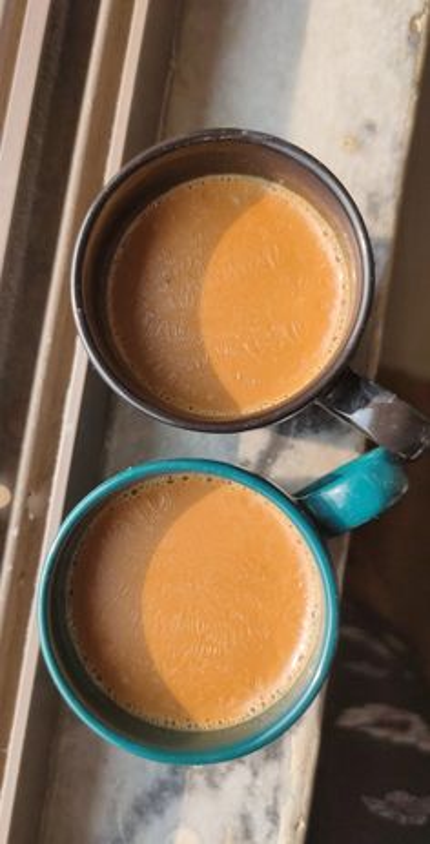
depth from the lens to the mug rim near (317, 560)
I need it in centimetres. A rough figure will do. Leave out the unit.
45

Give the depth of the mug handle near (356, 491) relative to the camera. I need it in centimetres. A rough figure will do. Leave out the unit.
44

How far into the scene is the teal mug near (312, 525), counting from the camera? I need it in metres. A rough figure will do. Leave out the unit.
0.45

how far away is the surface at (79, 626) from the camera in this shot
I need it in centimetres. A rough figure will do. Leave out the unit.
47

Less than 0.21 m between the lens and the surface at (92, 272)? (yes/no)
No.

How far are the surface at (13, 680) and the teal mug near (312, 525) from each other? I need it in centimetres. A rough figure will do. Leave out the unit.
9

